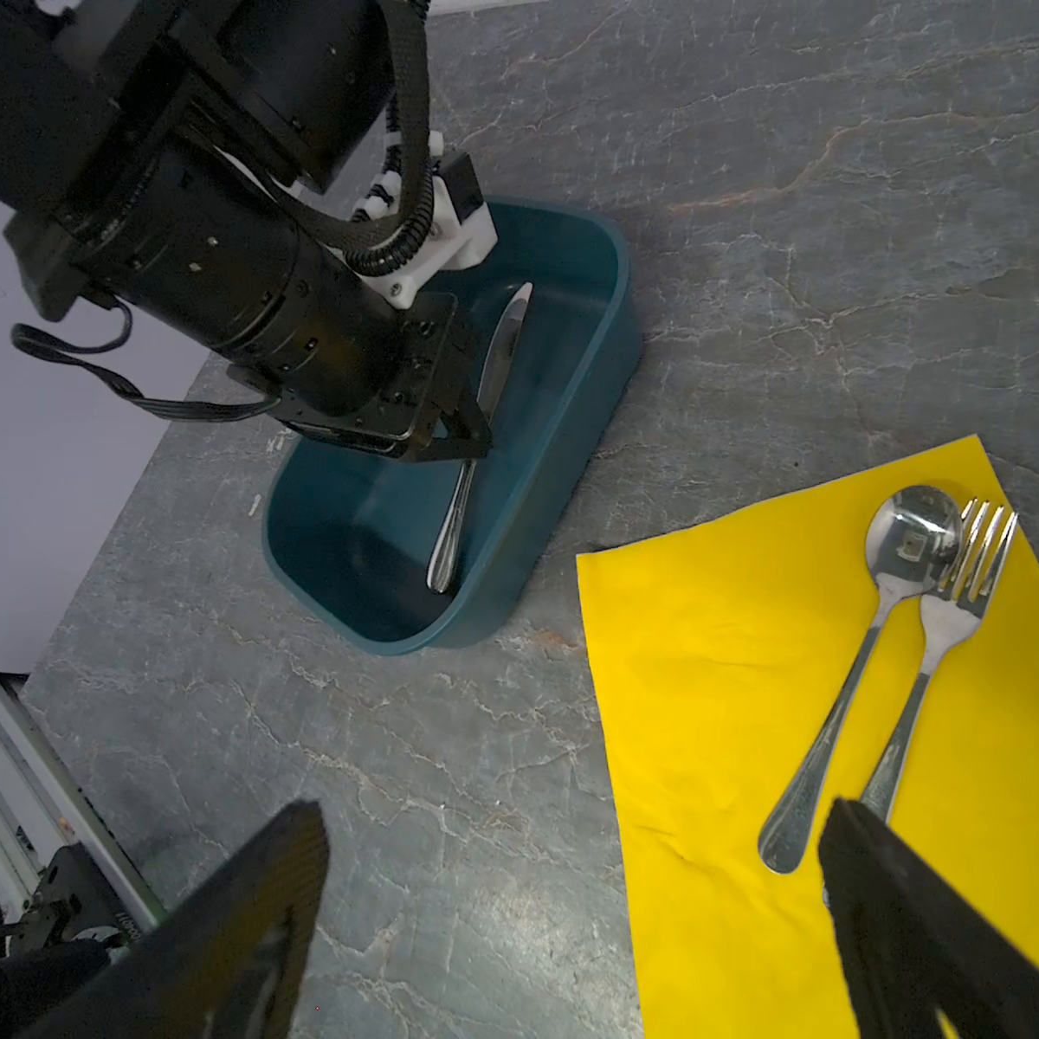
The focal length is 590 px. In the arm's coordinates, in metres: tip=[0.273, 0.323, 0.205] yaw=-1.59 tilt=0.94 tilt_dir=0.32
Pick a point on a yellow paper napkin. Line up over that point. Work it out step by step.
Yellow paper napkin: at (720, 720)
Spot straight below the gripper: (744, 789)
Offset right in the picture ≈ -0.006 m
Offset up in the picture ≈ 0.026 m
Picture right, in the arm's axes = (cos(yaw), sin(yaw)) = (cos(-1.59), sin(-1.59)) = (-0.019, -1.000)
Picture up, in the arm's axes = (-sin(yaw), cos(yaw)) = (1.000, -0.019)
Move = offset right × picture right + offset up × picture up = -0.006 × (-0.019, -1.000) + 0.026 × (1.000, -0.019) = (0.026, 0.006) m
Target = tip + move = (0.273, 0.323) + (0.026, 0.006) = (0.299, 0.329) m
Distance to move = √(0.026² + 0.006²) = 0.027 m
Lined up to begin with (within 0.02 m)? 0.027 ≥ 0.02, so no
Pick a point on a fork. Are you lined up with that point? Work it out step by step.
Fork: at (937, 647)
Spot straight below the gripper: (744, 789)
Offset right in the picture ≈ 0.084 m
Offset up in the picture ≈ 0.051 m
Picture right, in the arm's axes = (cos(yaw), sin(yaw)) = (cos(-1.59), sin(-1.59)) = (-0.019, -1.000)
Picture up, in the arm's axes = (-sin(yaw), cos(yaw)) = (1.000, -0.019)
Move = offset right × picture right + offset up × picture up = 0.084 × (-0.019, -1.000) + 0.051 × (1.000, -0.019) = (0.049, -0.085) m
Target = tip + move = (0.273, 0.323) + (0.049, -0.085) = (0.322, 0.238) m
Distance to move = √(0.049² + (-0.085)²) = 0.098 m
Lined up (within 0.02 m)? 0.098 ≥ 0.02, so no
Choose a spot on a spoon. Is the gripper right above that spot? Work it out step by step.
Spoon: at (855, 686)
Spot straight below the gripper: (744, 789)
Offset right in the picture ≈ 0.051 m
Offset up in the picture ≈ 0.038 m
Picture right, in the arm's axes = (cos(yaw), sin(yaw)) = (cos(-1.59), sin(-1.59)) = (-0.019, -1.000)
Picture up, in the arm's axes = (-sin(yaw), cos(yaw)) = (1.000, -0.019)
Move = offset right × picture right + offset up × picture up = 0.051 × (-0.019, -1.000) + 0.038 × (1.000, -0.019) = (0.037, -0.052) m
Target = tip + move = (0.273, 0.323) + (0.037, -0.052) = (0.310, 0.271) m
Distance to move = √(0.037² + (-0.052)²) = 0.064 m
Lined up (within 0.02 m)? 0.064 ≥ 0.02, so no
